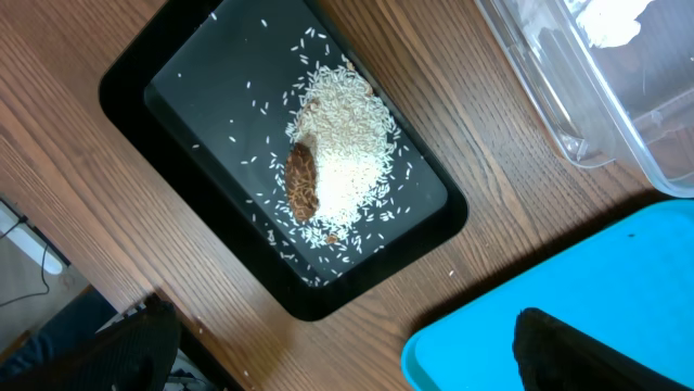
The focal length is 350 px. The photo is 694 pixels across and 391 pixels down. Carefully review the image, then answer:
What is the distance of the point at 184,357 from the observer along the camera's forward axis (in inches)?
14.46

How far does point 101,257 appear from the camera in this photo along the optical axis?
37.1 centimetres

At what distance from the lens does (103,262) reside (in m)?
0.373

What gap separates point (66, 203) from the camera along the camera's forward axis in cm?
35.5

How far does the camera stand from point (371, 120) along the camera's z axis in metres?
0.291

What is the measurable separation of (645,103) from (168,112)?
0.389 metres

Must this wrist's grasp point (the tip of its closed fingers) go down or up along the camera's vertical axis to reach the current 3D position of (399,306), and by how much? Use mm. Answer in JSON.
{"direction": "down", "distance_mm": 75}

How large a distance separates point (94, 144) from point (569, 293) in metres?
0.464

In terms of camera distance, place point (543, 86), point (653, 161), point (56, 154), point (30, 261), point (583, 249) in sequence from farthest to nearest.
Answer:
point (30, 261) → point (56, 154) → point (583, 249) → point (543, 86) → point (653, 161)

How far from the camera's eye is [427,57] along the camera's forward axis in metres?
0.275

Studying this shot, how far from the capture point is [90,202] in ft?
1.152

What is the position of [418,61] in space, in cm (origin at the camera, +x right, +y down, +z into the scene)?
(5.5, -10.7, 27.7)

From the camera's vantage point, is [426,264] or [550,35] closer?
[550,35]

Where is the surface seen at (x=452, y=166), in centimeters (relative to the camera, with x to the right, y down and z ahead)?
(8.9, -2.6, 30.0)

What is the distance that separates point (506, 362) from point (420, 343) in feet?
0.290

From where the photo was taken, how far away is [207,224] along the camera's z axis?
313 millimetres

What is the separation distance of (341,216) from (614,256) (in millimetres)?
242

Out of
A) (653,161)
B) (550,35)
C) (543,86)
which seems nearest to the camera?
(653,161)

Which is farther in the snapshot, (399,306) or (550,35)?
(399,306)

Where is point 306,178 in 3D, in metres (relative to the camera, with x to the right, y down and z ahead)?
(-0.035, -0.015, 0.293)

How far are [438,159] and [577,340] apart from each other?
0.774 feet

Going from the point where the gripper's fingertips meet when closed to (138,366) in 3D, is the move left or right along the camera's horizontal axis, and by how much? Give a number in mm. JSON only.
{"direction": "left", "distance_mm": 46}

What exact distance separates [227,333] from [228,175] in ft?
0.598

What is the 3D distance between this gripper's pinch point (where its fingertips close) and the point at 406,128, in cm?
22.2

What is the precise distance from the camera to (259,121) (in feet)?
0.991

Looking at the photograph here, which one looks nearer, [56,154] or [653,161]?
[653,161]

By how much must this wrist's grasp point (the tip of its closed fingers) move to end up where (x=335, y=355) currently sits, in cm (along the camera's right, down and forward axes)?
(-1.3, 13.6, 28.2)
